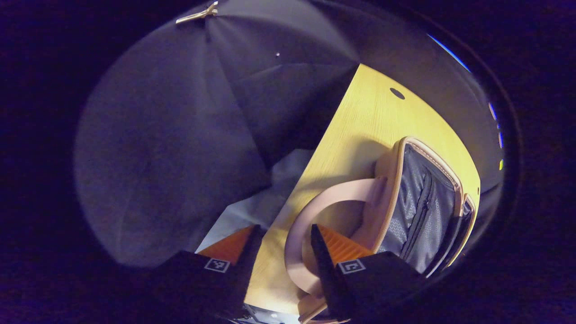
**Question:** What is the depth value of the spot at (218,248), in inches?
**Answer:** Depth: 3.2 inches.

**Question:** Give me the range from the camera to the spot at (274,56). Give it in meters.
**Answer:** I'd estimate 0.291 meters.

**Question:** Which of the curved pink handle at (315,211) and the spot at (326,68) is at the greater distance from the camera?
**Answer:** the spot at (326,68)

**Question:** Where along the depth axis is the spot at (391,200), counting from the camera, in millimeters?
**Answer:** Maybe 98 millimeters.

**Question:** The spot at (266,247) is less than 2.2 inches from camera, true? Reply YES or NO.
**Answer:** NO.

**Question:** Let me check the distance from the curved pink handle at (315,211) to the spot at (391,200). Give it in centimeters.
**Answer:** The distance is about 7.0 centimeters.

